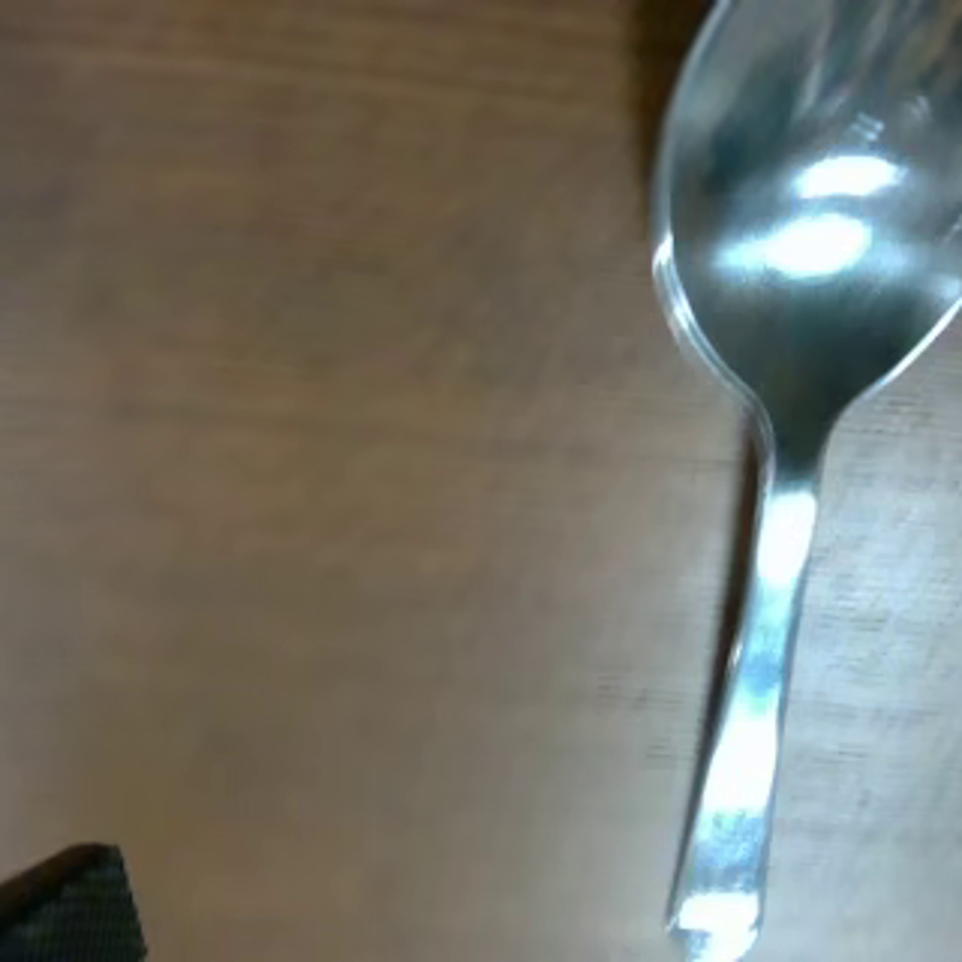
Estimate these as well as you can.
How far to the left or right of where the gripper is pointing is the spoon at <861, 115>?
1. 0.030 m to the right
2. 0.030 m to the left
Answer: 1. 0.030 m to the right
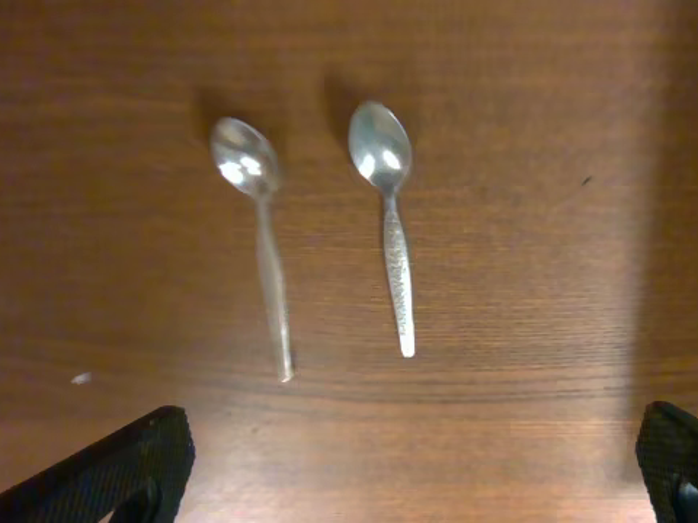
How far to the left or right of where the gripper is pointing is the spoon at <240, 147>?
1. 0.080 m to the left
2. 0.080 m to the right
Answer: 1. 0.080 m to the left
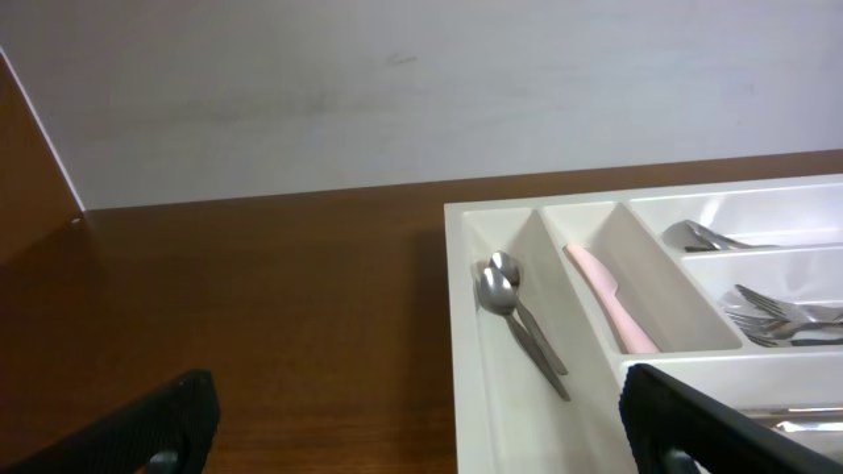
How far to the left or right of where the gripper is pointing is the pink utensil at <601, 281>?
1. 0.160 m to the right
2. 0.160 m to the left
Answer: 1. 0.160 m to the right
